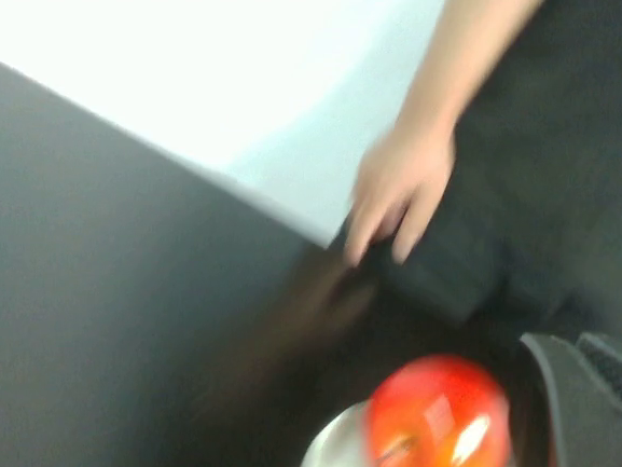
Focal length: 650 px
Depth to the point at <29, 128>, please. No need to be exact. 20 in
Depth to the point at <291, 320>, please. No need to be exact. 17 in
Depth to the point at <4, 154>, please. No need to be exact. 19 in
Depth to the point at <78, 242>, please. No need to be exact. 16 in
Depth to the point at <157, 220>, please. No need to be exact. 19 in
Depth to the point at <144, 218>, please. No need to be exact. 19 in
